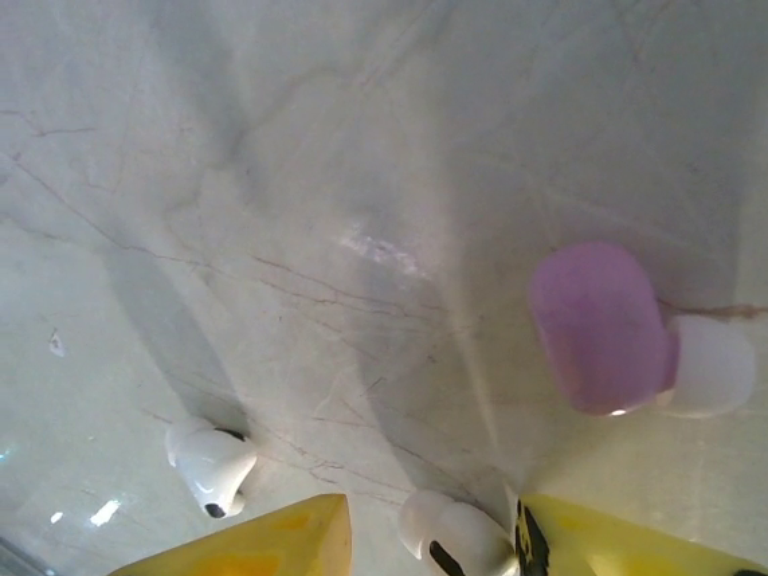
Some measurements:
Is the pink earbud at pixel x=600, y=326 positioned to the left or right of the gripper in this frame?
Easy: right.
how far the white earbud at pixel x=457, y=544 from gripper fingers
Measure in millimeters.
I estimate 6 millimeters.
